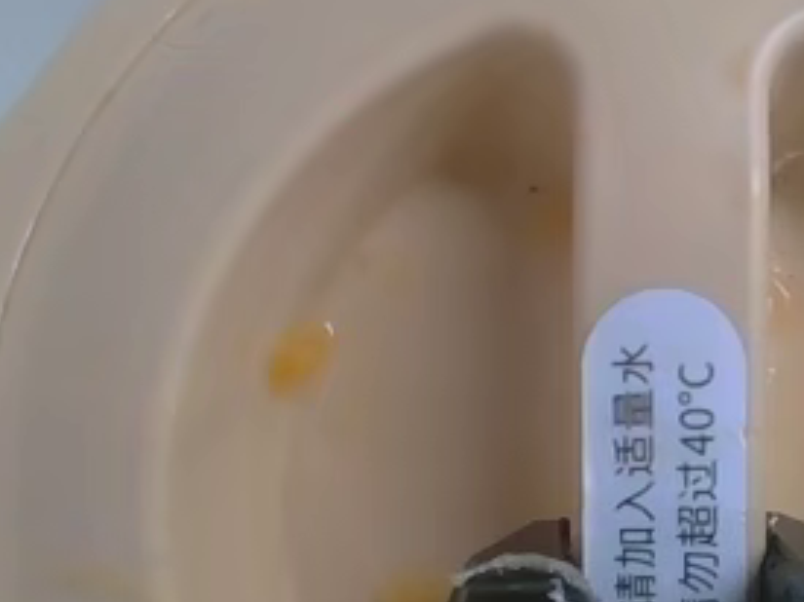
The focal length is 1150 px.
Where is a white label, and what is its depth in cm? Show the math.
Position in the image: (662, 360)
Edge pixels: (583, 549), (746, 549)
Span in the image = 746 - 583 = 163 px
Real span ~ 1.3 cm
Distance from the camera = focal length * real span / span in the image = 1150 * 1.3 / 163 = 9.2 cm
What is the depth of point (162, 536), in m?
0.104
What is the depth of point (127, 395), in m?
0.104
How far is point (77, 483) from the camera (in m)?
0.103
